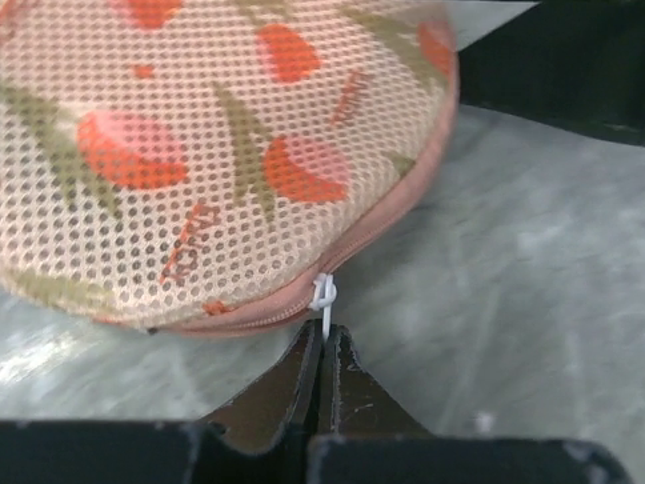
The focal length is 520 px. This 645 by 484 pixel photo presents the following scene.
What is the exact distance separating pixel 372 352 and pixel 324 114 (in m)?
0.09

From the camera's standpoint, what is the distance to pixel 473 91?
19.9cm

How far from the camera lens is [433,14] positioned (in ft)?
0.57

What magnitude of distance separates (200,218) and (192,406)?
3.23 inches

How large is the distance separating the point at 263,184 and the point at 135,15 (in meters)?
0.06

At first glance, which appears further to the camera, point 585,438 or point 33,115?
point 585,438

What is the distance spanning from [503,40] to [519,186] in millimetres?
65

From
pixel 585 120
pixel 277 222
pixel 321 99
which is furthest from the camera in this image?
pixel 585 120

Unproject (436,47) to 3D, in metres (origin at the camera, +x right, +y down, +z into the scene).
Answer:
(0.037, -0.062, 0.168)

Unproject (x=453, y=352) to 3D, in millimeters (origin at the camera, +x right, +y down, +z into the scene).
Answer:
(53, 45, 206)

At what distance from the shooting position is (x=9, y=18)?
0.14m

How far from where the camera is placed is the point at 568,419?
208 millimetres

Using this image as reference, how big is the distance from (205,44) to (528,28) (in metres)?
0.12

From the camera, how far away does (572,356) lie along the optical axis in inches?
8.49

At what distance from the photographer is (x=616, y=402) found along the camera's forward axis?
0.21m

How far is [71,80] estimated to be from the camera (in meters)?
0.14

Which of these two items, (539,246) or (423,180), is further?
(539,246)

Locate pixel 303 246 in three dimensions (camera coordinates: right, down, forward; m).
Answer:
(-0.005, 0.001, 0.133)

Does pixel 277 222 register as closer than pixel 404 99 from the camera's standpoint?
Yes

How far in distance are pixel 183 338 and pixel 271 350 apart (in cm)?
3.2

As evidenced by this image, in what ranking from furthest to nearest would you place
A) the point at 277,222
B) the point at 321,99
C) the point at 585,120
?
the point at 585,120, the point at 321,99, the point at 277,222

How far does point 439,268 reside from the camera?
21.3 centimetres

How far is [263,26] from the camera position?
16.1 centimetres
